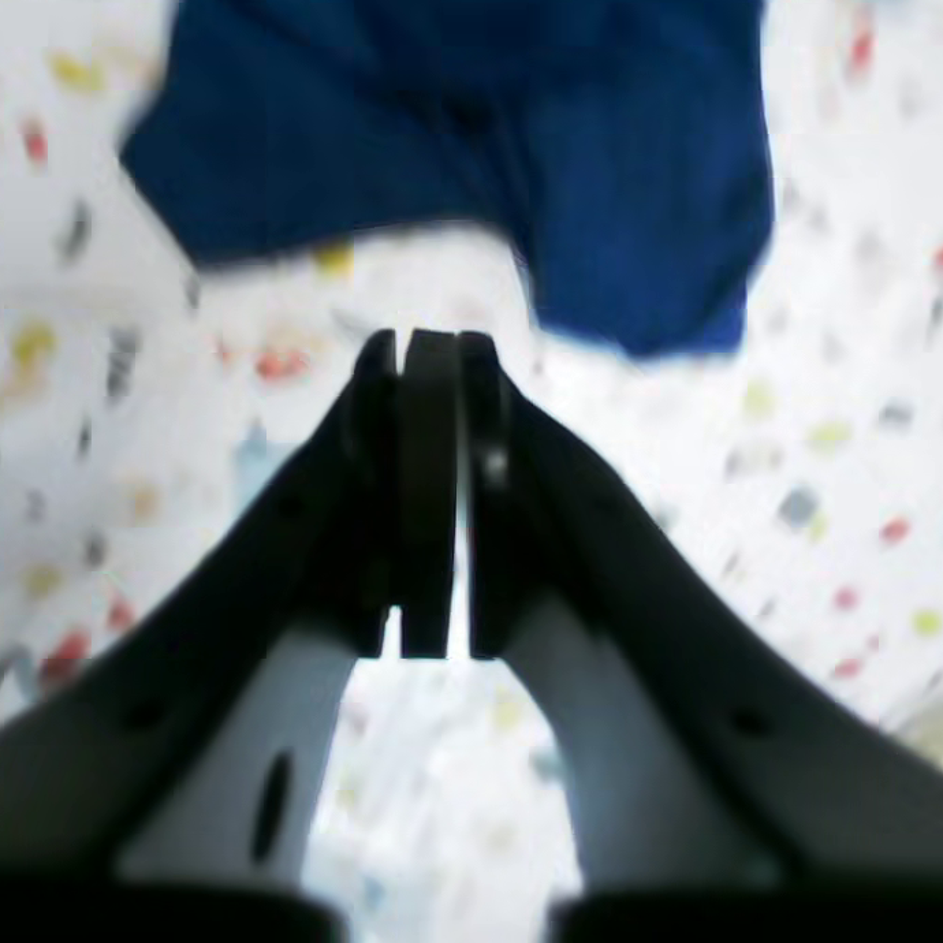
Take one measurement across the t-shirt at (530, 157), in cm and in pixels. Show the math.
Real size ≈ 16.7 cm
Edges: (123, 157), (767, 157)
Size in the image = 767 - 123 = 644 px
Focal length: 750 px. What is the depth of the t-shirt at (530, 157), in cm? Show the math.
Depth = focal length * real size / size in the image = 750 * 16.7 / 644 = 19.4 cm
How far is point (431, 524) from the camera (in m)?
0.091
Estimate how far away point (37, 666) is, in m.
0.218
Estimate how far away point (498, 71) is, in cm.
18.9
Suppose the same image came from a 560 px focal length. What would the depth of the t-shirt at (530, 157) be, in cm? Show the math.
Depth = focal length * real size / size in the image = 560 * 16.7 / 644 = 14.5 cm
